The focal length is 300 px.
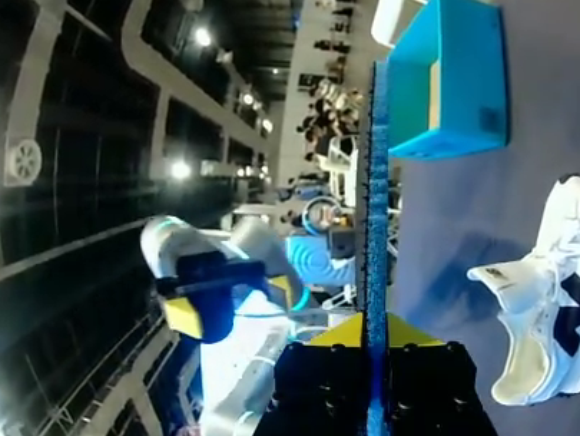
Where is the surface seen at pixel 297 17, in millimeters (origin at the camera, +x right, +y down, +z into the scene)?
(-142, -4819, 6253)

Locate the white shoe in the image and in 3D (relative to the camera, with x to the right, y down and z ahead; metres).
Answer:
(550, 311), at (0.252, 0.103, 0.209)

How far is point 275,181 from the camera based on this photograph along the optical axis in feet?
22.83

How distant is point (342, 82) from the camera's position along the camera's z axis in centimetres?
623.0

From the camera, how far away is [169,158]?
6145mm

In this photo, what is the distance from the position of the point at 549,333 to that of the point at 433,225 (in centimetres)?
55.2

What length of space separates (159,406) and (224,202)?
196.01 inches

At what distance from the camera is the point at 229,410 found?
1.712 feet

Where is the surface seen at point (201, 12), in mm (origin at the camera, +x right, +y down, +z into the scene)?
(-2460, -4626, 5719)

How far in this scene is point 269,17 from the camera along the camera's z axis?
252.11 inches

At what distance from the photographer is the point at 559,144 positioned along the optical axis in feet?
0.92

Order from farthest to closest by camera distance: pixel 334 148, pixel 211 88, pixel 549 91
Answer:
pixel 211 88 → pixel 334 148 → pixel 549 91

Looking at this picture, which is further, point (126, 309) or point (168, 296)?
point (126, 309)

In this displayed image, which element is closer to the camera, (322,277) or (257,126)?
(322,277)

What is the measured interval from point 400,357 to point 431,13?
65.7 cm

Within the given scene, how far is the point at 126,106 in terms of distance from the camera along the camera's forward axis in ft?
15.23

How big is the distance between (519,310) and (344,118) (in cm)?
556.5

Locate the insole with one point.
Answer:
(375, 280)

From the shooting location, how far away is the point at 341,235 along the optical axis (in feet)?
9.60
